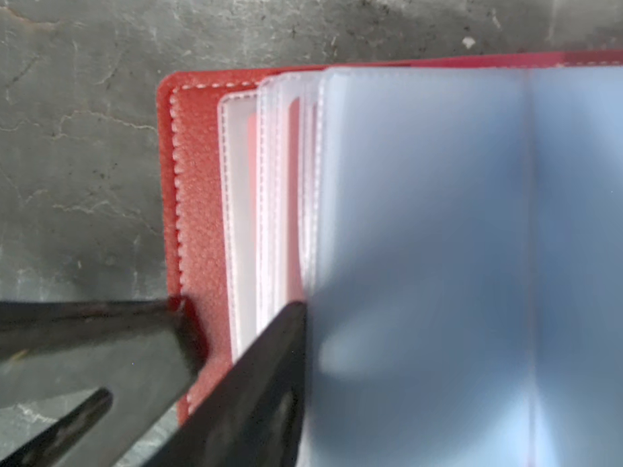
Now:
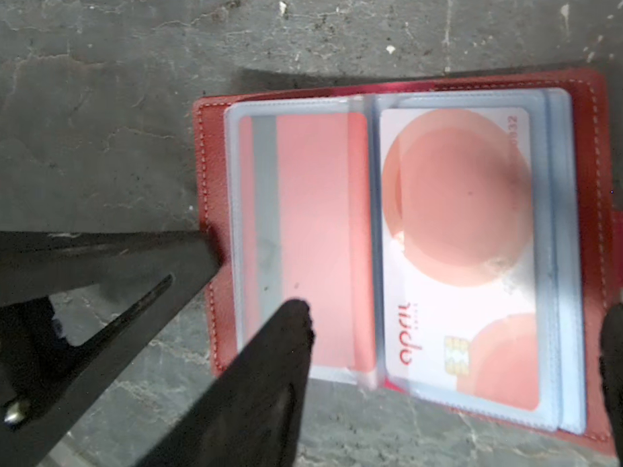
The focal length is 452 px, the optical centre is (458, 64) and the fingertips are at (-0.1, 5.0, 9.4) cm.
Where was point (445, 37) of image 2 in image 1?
[548, 33]
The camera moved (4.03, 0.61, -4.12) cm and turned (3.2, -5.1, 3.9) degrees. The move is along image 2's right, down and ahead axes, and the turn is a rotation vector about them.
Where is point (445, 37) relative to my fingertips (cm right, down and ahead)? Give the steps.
In image 1: (548, 33)
Lens distortion: small
Corrected for the turn = (548, 33) rotated by (-3.2, 5.1, -3.9) degrees = (589, 50)
Disparity in x = 589 - 445 = 144 px
Pixels from centre = 589 - 458 = 131 px
Depth = (focal length * move right - pixels from centre * move ahead) / disparity = (452 * 4.03 - 131 * (-4.12)) / 144 = (1821.56 - (-539.72)) / 144 = 2361.28 / 144 = 16.4 cm
Right of the camera = (x - centre x) * depth / focal length = (445 - 458) * 16.4 / 452 = -0.5 cm
Down from the camera = (y - centre y) * depth / focal length = (37 - 64) * 16.4 / 452 = -1.0 cm
Offset = (right, down, depth) - fingertips = (-0.5, -1.0, 16.4) - (-0.1, 5.0, 9.4) = (-0.4, -6.0, 7.0) cm
Would closing now pinch that exact spot? no
